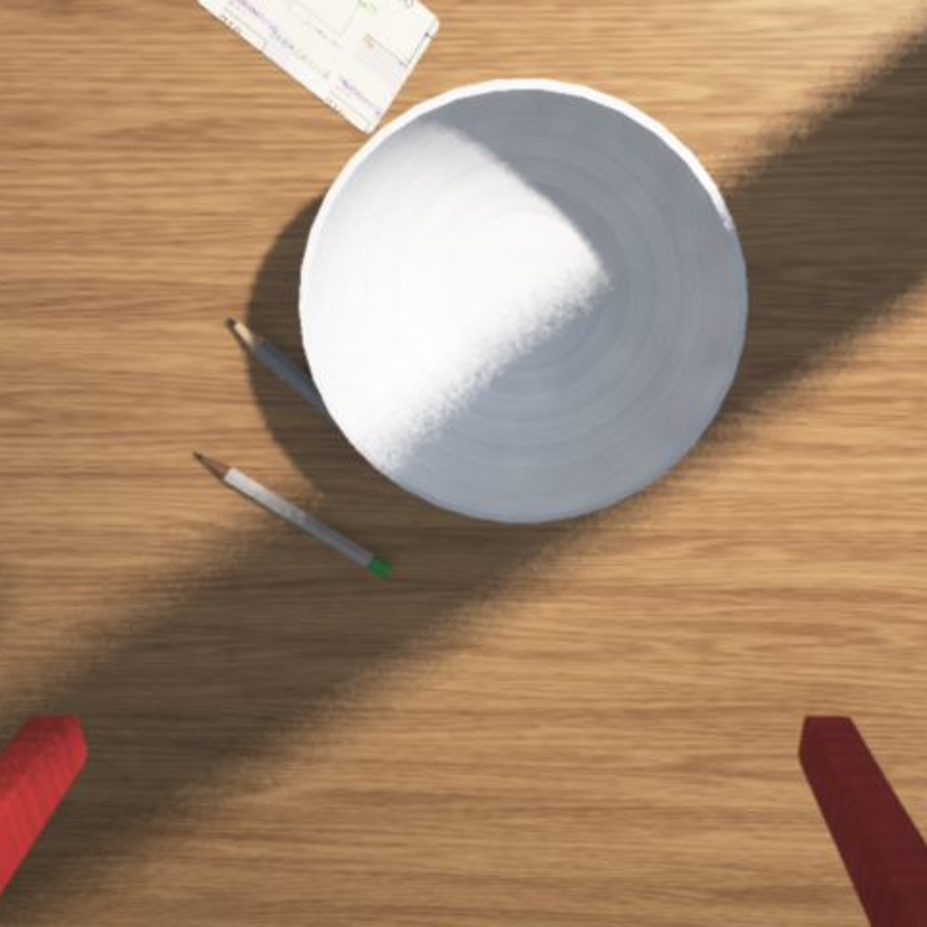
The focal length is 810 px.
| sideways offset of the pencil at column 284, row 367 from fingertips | Left 10 cm |
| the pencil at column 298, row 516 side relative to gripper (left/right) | Left |
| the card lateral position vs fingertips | Left 6 cm |
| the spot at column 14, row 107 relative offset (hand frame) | Left 20 cm, up 8 cm, forward 29 cm |
